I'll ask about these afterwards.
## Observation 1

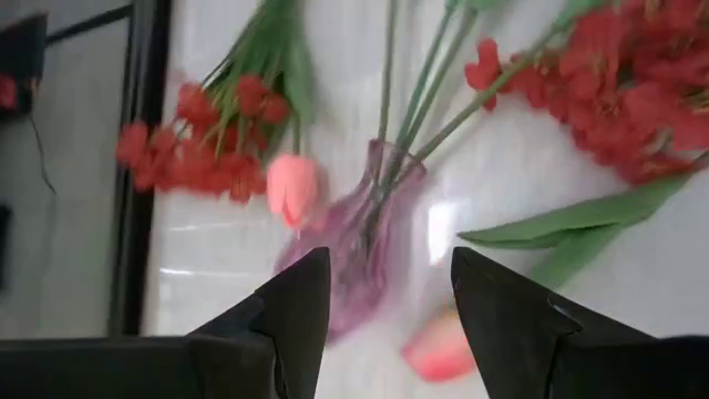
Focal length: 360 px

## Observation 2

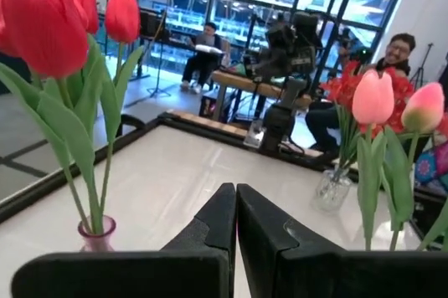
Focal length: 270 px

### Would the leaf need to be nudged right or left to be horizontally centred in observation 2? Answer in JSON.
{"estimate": "right"}

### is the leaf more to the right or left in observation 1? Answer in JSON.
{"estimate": "right"}

